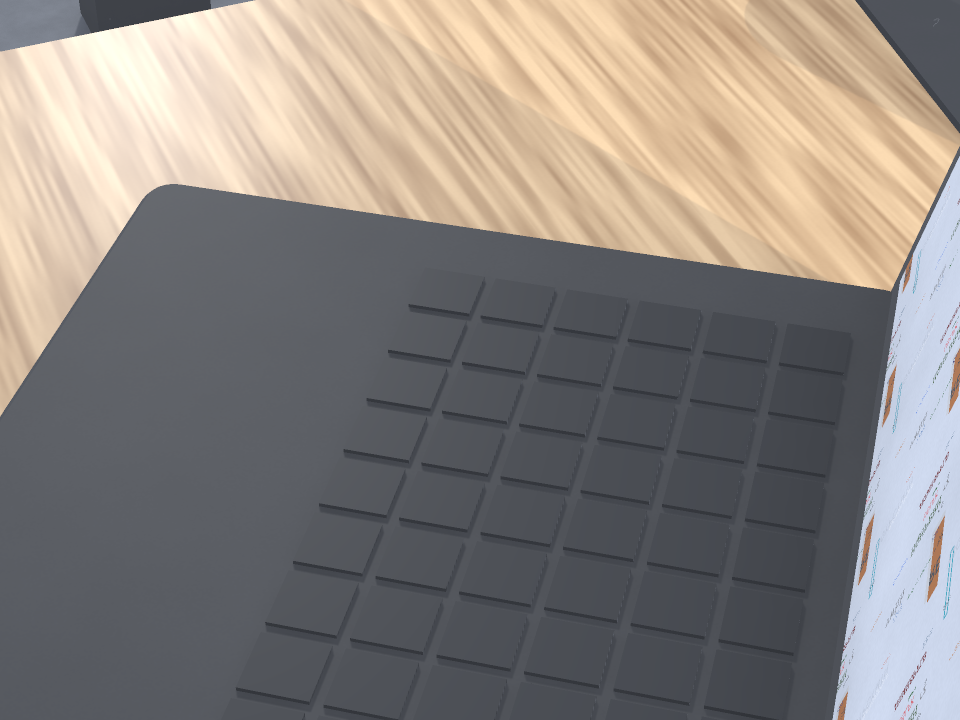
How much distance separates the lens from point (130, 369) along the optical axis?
50.7cm

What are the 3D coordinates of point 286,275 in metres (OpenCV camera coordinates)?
(-0.051, -0.022, 0.536)

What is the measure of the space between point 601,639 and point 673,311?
115 mm

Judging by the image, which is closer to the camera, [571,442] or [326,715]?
[326,715]

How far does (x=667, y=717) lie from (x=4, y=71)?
0.328m

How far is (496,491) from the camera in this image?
0.472 meters

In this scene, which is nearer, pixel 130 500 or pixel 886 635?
pixel 886 635

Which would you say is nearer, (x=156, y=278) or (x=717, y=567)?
(x=717, y=567)

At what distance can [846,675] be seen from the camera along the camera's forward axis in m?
0.411

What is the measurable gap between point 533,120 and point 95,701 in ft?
0.842

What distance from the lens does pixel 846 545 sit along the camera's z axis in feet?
1.509

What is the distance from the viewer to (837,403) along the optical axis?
0.496m

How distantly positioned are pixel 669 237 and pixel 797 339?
68mm

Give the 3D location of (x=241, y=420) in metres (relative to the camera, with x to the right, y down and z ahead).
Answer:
(-0.057, 0.014, 0.492)

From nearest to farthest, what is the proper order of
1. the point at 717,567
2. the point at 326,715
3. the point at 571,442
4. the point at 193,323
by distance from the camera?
the point at 326,715
the point at 717,567
the point at 571,442
the point at 193,323

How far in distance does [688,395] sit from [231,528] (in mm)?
116

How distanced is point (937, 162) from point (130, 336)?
241 mm

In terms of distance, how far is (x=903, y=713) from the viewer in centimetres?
34.8

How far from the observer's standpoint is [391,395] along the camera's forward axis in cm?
49.8

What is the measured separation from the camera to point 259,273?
0.537 metres

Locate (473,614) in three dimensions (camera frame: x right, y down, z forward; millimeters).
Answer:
(-1, 55, 442)

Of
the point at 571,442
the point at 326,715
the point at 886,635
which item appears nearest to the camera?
the point at 886,635

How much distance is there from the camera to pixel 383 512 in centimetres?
46.6
